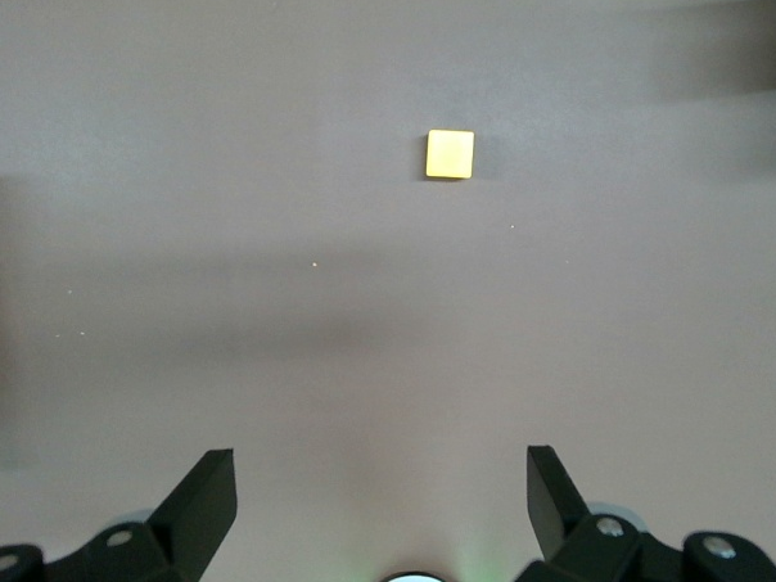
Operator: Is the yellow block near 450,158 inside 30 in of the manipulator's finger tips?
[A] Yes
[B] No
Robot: [A]
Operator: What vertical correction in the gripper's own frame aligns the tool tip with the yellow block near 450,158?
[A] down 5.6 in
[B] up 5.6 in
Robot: [B]
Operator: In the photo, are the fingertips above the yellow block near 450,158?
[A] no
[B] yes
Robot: [A]
